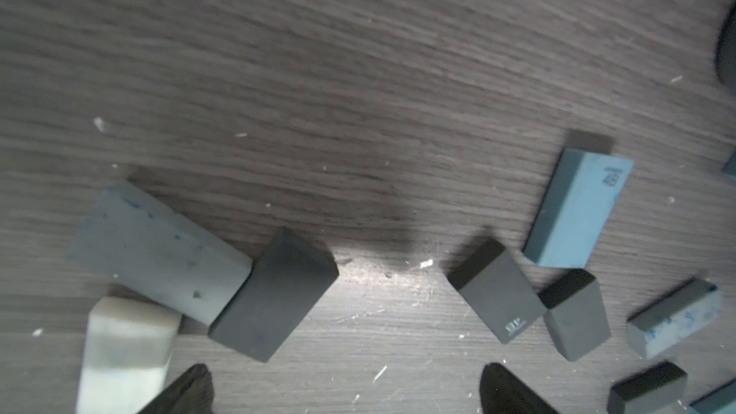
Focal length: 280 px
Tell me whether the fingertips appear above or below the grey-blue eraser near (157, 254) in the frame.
below
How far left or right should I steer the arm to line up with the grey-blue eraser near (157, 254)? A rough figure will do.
left by 54 mm
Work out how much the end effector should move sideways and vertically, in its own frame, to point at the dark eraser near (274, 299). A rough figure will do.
left by 23 mm; up by 22 mm
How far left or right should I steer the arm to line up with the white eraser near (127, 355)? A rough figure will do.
left by 71 mm
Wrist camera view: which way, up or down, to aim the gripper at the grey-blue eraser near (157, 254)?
up
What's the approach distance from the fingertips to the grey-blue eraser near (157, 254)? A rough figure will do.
7 mm
